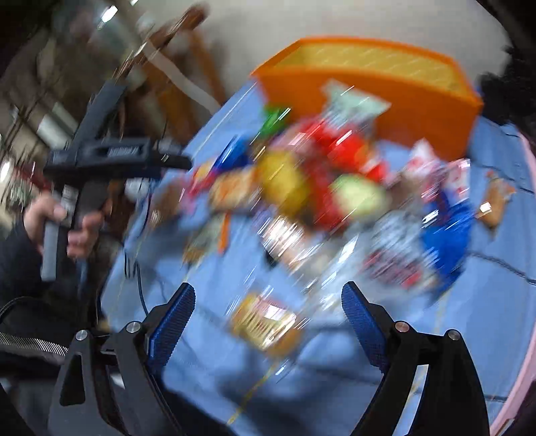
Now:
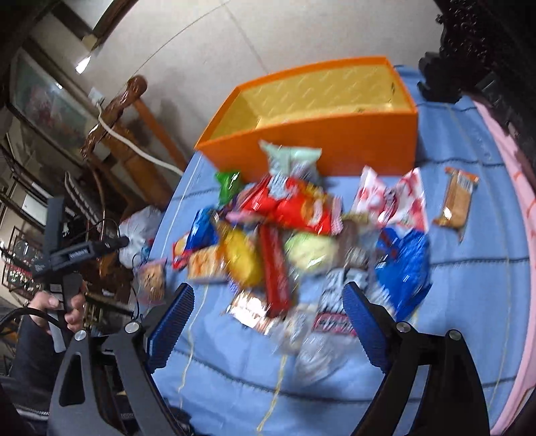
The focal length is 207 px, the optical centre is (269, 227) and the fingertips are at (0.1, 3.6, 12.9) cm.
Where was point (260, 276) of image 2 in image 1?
[303, 204]
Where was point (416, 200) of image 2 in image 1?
[461, 186]
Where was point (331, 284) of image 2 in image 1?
[382, 230]
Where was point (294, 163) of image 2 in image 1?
[355, 111]
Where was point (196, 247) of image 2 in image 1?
[222, 175]
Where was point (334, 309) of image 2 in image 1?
[387, 254]
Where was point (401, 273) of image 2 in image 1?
[449, 241]
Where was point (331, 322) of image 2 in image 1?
[382, 268]
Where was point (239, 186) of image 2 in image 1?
[286, 123]
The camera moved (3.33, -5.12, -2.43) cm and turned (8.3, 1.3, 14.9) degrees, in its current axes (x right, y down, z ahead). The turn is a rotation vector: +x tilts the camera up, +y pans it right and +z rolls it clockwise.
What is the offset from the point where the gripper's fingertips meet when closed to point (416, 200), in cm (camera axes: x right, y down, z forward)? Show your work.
Same point in image 1: (461, 186)
Lens distortion: too large to triangulate
Estimated depth ≈ 22.0 cm
Right of the camera ≈ 19.4 cm
Down from the camera ≈ -3.6 cm
From the fingertips = (right, down, depth) - fingertips = (19.4, -3.6, 22.0) - (0.1, 3.6, 12.9) = (19.3, -7.2, 9.1) cm
If I closed now, would that point be between the fingertips? no
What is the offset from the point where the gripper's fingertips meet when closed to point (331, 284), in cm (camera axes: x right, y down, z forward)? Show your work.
Same point in image 1: (382, 230)
Lens distortion: too large to triangulate
Estimated depth ≈ 16.7 cm
Right of the camera ≈ 5.3 cm
Down from the camera ≈ 4.9 cm
From the fingertips = (right, down, depth) - fingertips = (5.3, 4.9, 16.7) - (0.1, 3.6, 12.9) = (5.2, 1.3, 3.8) cm
If I closed now, would that point be between the fingertips? no
